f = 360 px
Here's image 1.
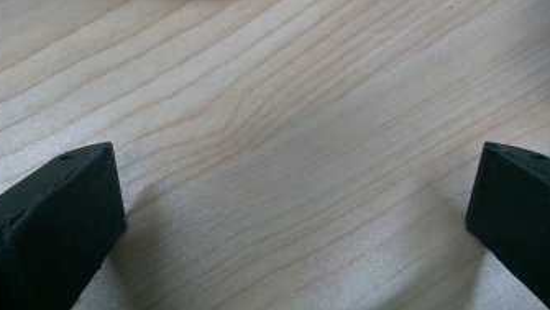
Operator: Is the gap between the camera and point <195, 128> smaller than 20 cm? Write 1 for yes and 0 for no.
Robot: 1
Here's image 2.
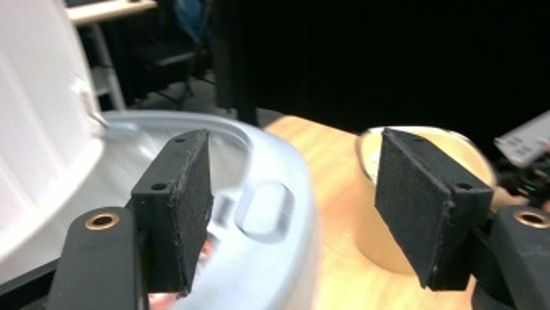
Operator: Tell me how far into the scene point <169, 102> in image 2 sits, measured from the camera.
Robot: 244.0 cm.
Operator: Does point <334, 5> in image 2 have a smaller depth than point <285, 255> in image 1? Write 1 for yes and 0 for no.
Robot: 0
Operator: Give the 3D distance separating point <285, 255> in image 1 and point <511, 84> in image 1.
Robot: 9.3 cm.
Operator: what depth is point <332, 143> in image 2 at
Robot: 70.2 cm.
